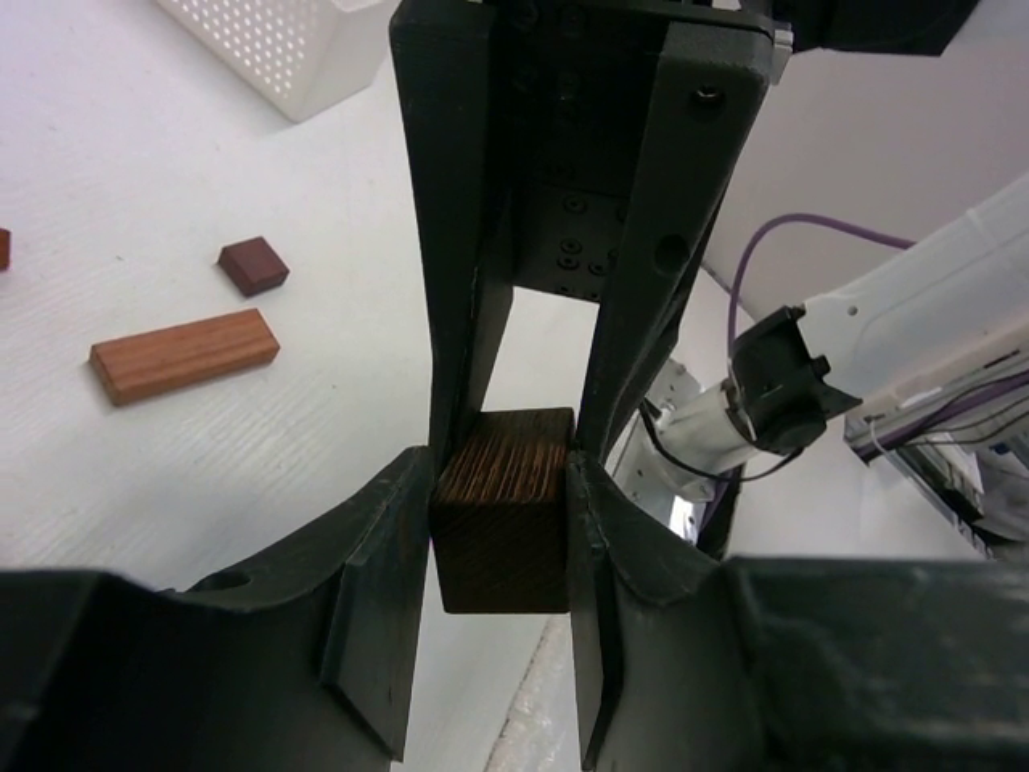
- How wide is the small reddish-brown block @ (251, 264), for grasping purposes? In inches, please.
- 1.2 inches
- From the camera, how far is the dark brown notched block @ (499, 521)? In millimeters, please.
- 136 millimeters
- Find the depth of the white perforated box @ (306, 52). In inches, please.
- 17.2 inches
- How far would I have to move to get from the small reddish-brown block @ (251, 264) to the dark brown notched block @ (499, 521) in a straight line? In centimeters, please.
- 30.7 centimeters
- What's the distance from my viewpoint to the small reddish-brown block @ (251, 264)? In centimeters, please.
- 37.7 centimeters
